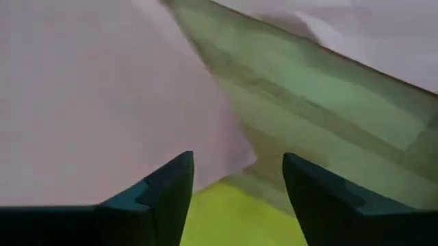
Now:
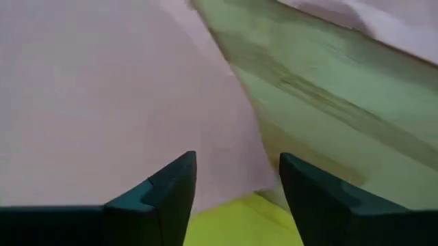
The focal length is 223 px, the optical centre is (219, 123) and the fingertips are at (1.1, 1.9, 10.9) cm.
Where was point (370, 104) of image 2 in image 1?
[322, 100]
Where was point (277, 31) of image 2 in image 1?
[245, 39]
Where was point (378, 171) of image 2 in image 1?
[335, 156]
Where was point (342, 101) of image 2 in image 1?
[299, 98]
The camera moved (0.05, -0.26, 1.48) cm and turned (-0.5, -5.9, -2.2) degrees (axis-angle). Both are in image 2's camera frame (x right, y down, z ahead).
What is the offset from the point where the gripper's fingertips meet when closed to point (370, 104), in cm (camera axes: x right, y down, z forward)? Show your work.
In image 1: (322, 100)
Lens distortion: small
Without the rotation = (322, 100) rotated by (0.5, 5.9, 2.2) degrees = (352, 101)
Parallax in x = 352 - 370 = -18 px
Pixels from centre = 352 - 219 = 133 px
Depth = (focal length * move right - pixels from centre * move ahead) / parallax = (223 * 0.05 - 133 * 1.48) / (-18) = (11.15 - 196.84) / (-18) = -185.69 / (-18) = 10.3 cm
Right of the camera = (x - centre x) * depth / focal length = (370 - 219) * 10.3 / 223 = 7.0 cm
Down from the camera = (y - centre y) * depth / focal length = (104 - 123) * 10.3 / 223 = -0.9 cm
Offset = (right, down, depth) - fingertips = (7.0, -0.9, 10.3) - (1.1, 1.9, 10.9) = (5.9, -2.8, -0.6) cm
If I closed now, would that point be between the fingertips? no
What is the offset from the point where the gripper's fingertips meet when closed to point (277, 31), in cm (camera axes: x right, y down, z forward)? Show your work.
In image 1: (245, 39)
Lens distortion: small
Without the rotation = (245, 39) rotated by (0.5, 5.9, 2.2) degrees = (272, 37)
Parallax in y = 37 - 31 = 6 px, too small to triangulate
Depth by eye ~ 10.3 cm
Right of the camera = (x - centre x) * depth / focal length = (277 - 219) * 10.3 / 223 = 2.7 cm
Down from the camera = (y - centre y) * depth / focal length = (31 - 123) * 10.3 / 223 = -4.2 cm
Offset = (right, down, depth) - fingertips = (2.7, -4.2, 10.3) - (1.1, 1.9, 10.9) = (1.6, -6.1, -0.6) cm
If I closed now, would that point be between the fingertips? no
